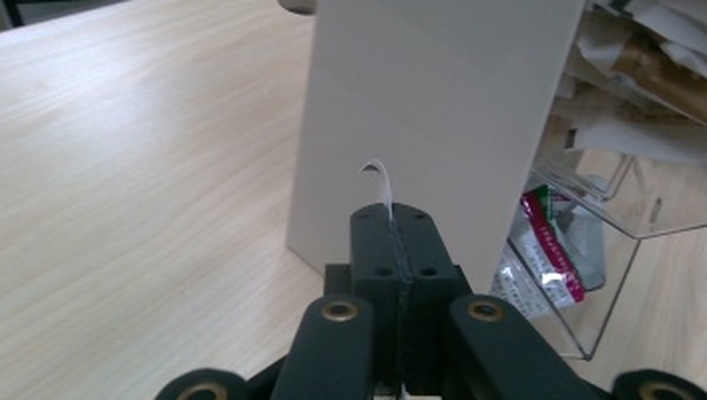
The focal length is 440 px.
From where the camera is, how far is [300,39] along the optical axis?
428 mm

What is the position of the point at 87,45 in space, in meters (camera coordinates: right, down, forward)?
(-0.214, -0.124, 0.349)

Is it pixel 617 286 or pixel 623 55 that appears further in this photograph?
pixel 617 286

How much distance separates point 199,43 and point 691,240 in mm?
443

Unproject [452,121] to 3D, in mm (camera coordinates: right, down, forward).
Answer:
(33, -26, 147)

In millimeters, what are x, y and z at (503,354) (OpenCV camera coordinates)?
(21, 22, 61)

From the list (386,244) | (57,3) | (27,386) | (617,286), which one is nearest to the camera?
(386,244)

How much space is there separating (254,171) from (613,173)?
22.2 centimetres

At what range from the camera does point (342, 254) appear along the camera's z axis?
0.233 metres

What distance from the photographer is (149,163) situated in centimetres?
28.5

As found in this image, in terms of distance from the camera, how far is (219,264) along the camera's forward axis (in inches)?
9.76

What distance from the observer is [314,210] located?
8.99 inches

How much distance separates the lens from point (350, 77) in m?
0.165

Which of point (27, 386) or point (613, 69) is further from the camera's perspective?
point (27, 386)

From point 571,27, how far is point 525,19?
1.2cm

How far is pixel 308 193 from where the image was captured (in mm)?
225

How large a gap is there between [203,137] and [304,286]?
0.137 meters

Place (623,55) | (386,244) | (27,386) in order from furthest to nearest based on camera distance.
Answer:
(27,386) > (623,55) > (386,244)

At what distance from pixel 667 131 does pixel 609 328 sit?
0.644ft

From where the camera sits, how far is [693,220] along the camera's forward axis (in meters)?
0.130

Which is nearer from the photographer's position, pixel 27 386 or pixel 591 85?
pixel 591 85

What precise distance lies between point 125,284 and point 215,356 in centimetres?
6.4

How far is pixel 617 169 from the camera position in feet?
0.447
